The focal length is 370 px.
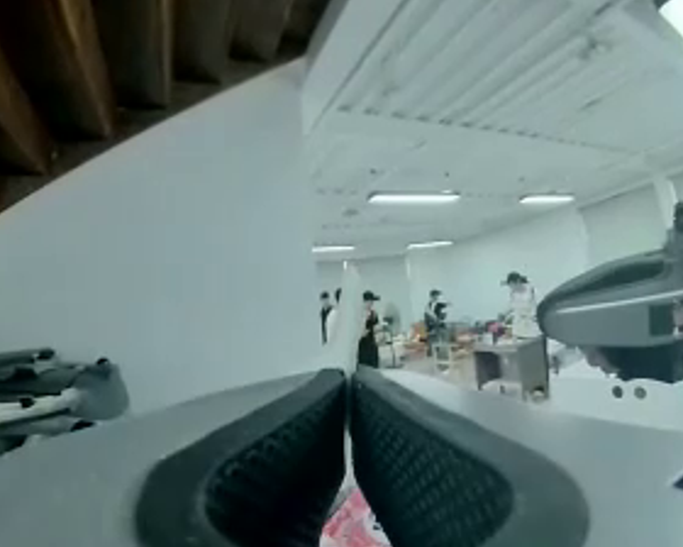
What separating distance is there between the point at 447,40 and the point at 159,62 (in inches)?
63.09

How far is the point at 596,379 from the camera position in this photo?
2801 millimetres

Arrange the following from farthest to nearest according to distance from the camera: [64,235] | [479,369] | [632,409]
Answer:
[479,369]
[632,409]
[64,235]

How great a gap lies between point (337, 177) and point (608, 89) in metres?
2.752

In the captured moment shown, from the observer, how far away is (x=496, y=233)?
6162mm

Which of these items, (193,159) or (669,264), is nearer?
(669,264)

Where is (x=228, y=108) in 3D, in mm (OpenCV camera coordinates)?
(-532, -747, 1539)

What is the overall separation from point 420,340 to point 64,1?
651.5cm

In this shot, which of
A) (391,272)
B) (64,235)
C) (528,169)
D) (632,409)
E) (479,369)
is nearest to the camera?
(64,235)

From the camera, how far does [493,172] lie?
409.4 cm

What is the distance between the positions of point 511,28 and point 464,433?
7.748 ft

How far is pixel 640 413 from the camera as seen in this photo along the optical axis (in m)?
2.442

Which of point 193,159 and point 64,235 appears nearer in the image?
point 64,235

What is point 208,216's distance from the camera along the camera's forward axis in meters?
1.475

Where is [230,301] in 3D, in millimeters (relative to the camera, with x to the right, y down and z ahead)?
(-449, 123, 1490)

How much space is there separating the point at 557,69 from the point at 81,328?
10.213 ft

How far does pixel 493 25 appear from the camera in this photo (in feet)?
5.520

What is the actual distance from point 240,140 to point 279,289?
69.6 cm

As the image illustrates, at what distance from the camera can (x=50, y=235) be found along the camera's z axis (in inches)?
46.93

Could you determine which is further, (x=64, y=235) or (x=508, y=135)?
(x=508, y=135)

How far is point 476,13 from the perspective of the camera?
1.586m

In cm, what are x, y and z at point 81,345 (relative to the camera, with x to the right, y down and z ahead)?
(-94.8, 30.5, 122.5)

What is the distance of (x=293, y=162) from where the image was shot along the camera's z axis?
1.693 m
